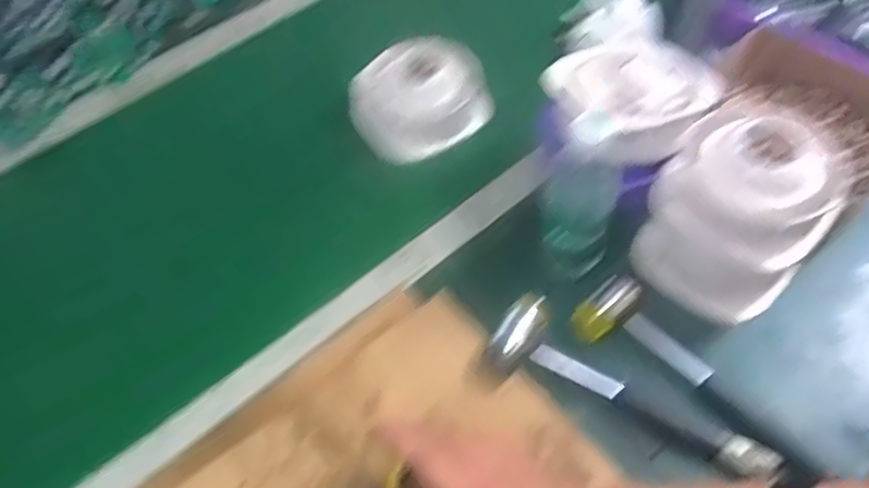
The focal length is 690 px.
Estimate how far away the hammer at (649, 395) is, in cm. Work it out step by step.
Edges: (488, 340), (784, 460)
Real size across the line of sight ≈ 27.1 cm
Apparent size = sqrt((784 - 488)^2 + (460 - 340)^2) = 319 px
Distance = focal length * real size / apparent size = 690 * 27.1 / 319 = 58.6 cm
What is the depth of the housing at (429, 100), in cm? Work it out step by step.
Edges: (354, 127), (481, 63)
Real size across the line of sight ≈ 16.4 cm
Apparent size = sqrt((481 - 354)^2 + (127 - 63)^2) = 142 px
Distance = focal length * real size / apparent size = 690 * 16.4 / 142 = 79.7 cm
